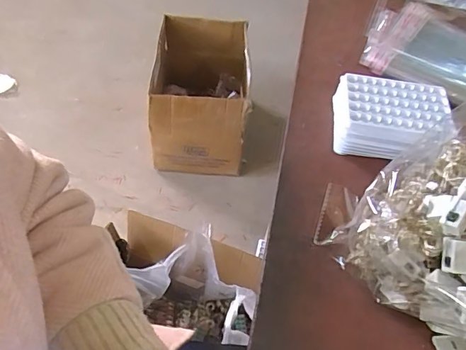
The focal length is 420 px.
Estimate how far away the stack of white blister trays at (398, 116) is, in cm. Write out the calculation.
Edges: (332, 112), (450, 112)
Actual size ≈ 13.9 cm
Size in the image = 450 − 332 = 118 px
Depth = focal length × actual size ÷ size in the image = 420 × 13.9 ÷ 118 = 49.5 cm
